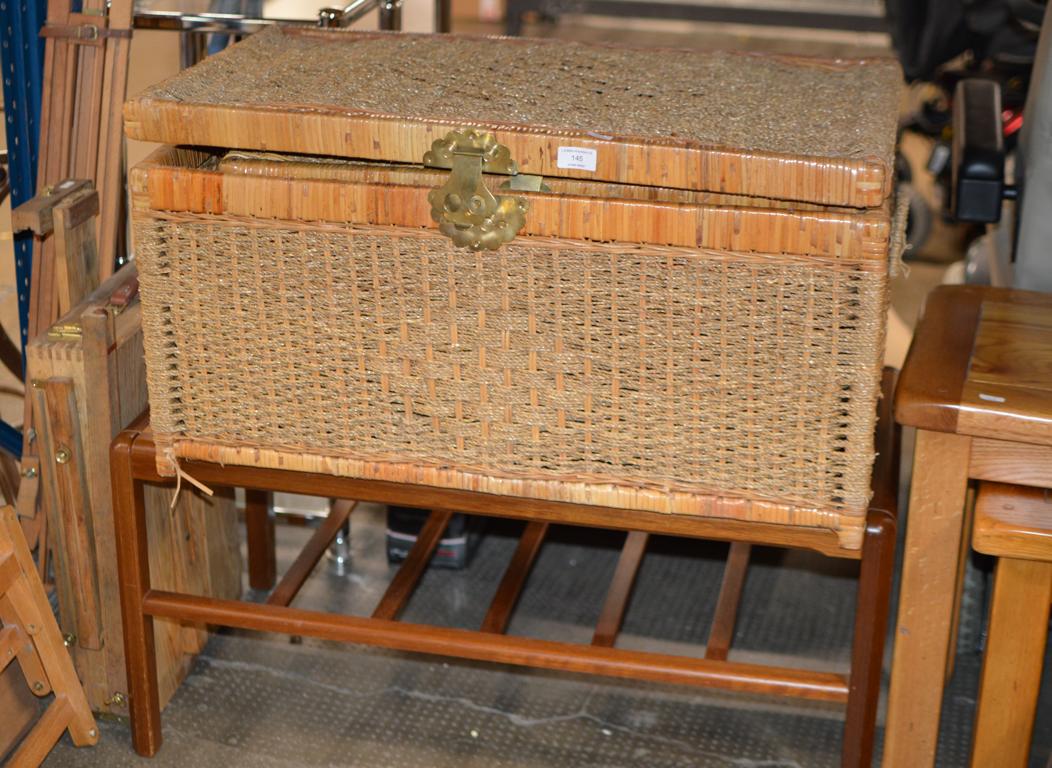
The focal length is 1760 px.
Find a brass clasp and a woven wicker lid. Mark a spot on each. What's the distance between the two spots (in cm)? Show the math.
Brass clasp: pixel (471, 194), depth ≈ 172.3 cm
Woven wicker lid: pixel (546, 106), depth ≈ 180.9 cm
Difference in the image plane ≈ 12.4 cm
Depth difference = 180.9 − 172.3 = 8.6 cm
Distance = √(difference in the image plane² + depth difference²) = √(12.4² + 8.6²) = 15.1 cm
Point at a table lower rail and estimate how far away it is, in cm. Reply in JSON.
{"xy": [500, 647], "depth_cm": 197.4}
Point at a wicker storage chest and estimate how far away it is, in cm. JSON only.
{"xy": [536, 297], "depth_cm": 177.3}
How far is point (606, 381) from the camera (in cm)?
179.4
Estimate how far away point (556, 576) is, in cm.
259.7
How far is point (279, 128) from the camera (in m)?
1.75
